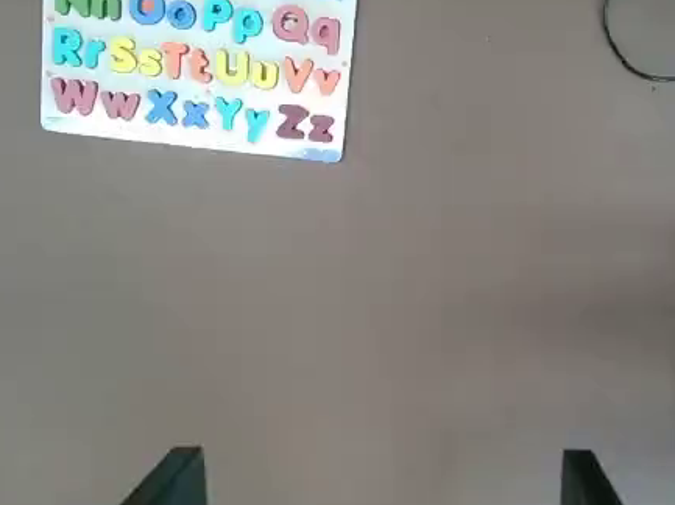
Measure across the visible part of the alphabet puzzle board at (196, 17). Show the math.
True size ≈ 29.8 cm
Opposite edges: (46, 15), (355, 21)
Size in the image = √((355 - 46)² + (21 - 15)²) = 309 px
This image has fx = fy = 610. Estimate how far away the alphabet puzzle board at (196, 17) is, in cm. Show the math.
Depth = focal length · true size / size in the image = 610 · 29.8 / 309 = 58.8 cm
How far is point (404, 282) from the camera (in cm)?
63.1
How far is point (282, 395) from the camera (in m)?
0.651
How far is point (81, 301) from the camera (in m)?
0.629
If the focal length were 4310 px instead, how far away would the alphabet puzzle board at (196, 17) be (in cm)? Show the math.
Depth = focal length · true size / size in the image = 4310 · 29.8 / 309 = 415.7 cm
